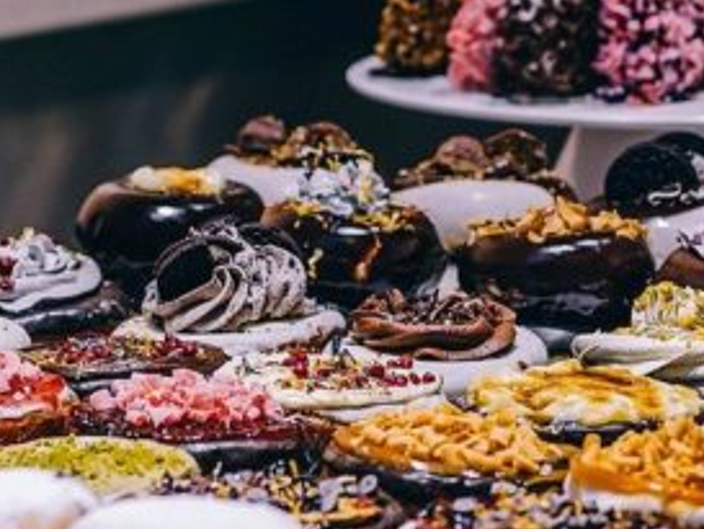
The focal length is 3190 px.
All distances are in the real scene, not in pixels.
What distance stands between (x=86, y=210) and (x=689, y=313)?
56 cm

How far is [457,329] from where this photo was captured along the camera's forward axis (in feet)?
7.96

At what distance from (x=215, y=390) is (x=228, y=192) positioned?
51cm

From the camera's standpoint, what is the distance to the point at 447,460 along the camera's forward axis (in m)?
2.06

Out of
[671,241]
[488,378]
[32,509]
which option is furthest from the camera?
[671,241]

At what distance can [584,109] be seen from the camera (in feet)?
10.1

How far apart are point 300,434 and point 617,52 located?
3.42 feet

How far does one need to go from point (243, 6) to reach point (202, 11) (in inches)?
2.8

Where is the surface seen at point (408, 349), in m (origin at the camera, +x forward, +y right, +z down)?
(2.41, 0.04, 0.06)

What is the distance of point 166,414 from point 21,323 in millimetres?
360

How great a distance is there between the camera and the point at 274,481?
2.04 meters

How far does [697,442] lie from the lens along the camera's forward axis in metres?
2.06

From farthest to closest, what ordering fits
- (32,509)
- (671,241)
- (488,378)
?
(671,241) → (488,378) → (32,509)

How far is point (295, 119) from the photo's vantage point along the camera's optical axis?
5.41 meters

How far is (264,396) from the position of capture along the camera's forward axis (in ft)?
7.26

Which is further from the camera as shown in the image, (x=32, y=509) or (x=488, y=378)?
(x=488, y=378)

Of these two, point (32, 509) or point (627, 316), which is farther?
point (627, 316)

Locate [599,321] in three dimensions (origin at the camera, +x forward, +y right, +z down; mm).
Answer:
(2571, 200, 46)

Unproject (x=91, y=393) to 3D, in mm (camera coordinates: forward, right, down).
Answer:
(2314, -188, 93)

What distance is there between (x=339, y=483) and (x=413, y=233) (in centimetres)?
61

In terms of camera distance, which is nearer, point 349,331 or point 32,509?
point 32,509

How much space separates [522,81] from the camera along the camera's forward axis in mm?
3142

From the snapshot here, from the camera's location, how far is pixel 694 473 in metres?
2.02
